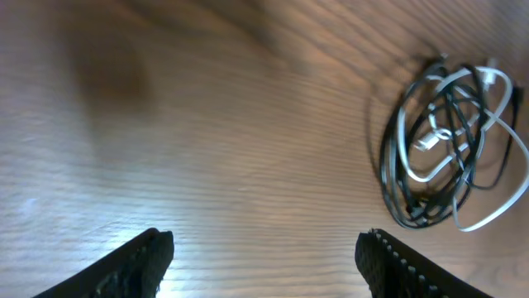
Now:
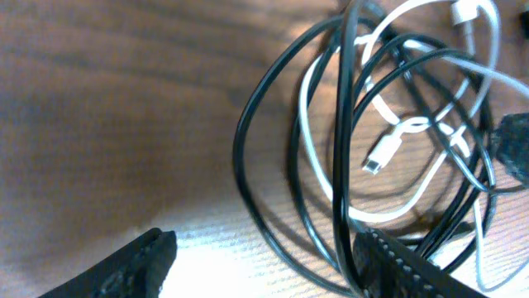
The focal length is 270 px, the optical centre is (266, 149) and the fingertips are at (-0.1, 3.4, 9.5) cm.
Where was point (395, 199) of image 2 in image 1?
[420, 174]
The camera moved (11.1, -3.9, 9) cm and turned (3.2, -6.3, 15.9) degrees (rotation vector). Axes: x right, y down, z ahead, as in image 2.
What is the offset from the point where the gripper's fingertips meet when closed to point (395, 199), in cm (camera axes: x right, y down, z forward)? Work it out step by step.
In image 1: (420, 174)
Lens distortion: small
With the camera's turn undone = (420, 174) rotated by (-3.2, 6.3, -15.9) degrees = (466, 141)
Shift in x = 466 − 395 = 71 px
Pixels from centre = 466 − 266 = 200 px
Depth = (focal length × move right − pixels from centre × move ahead) / shift = (270 × 11.1 − 200 × 9) / 71 = (2997 − 1800) / 71 = 1197 / 71 = 16.9 cm
Right of the camera = (x − centre x) × depth / focal length = (395 − 266) × 16.9 / 270 = 8.1 cm
Down from the camera = (y − centre y) × depth / focal length = (199 − 149) × 16.9 / 270 = 3.1 cm
Offset = (right, down, depth) − fingertips = (8.1, 3.1, 16.9) − (-0.1, 3.4, 9.5) = (8.2, -0.3, 7.4) cm
Between the fingers? no
